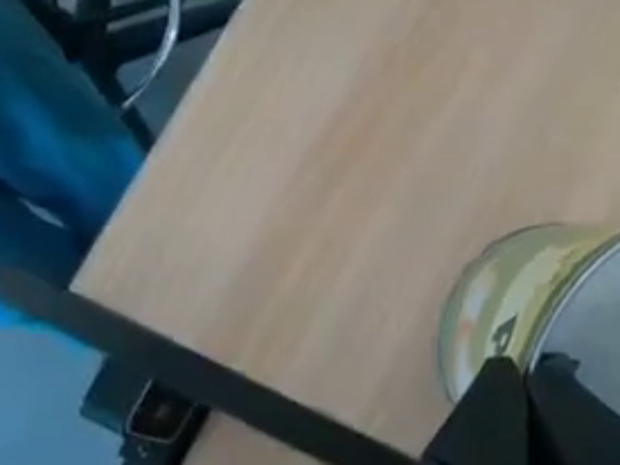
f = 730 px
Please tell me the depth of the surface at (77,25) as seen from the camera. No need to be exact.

137 centimeters or so.

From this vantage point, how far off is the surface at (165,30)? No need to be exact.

It's roughly 131 centimeters from the lens.

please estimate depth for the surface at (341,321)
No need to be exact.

That's 22 centimeters.

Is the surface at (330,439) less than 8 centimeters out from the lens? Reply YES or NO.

NO

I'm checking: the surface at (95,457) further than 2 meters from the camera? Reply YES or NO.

NO

